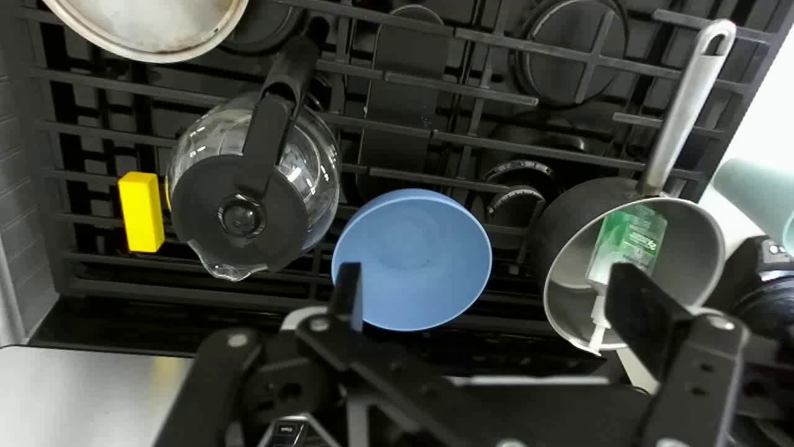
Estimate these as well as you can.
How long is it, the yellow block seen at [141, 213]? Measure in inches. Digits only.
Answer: 3.3
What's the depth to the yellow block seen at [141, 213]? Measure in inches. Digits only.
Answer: 18.4
